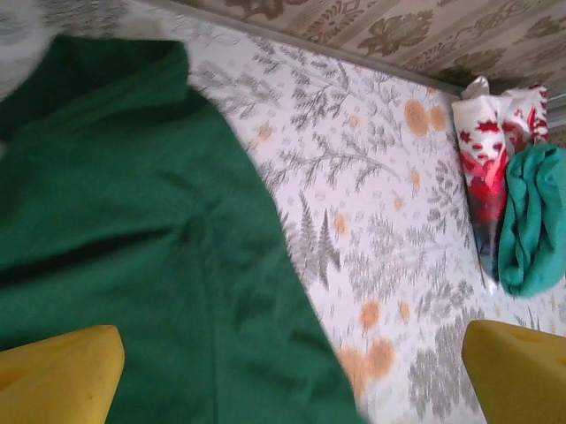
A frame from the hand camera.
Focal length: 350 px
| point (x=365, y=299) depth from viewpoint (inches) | 11.4 |
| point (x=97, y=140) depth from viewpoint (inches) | 6.5 |
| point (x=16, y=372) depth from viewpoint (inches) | 2.8 |
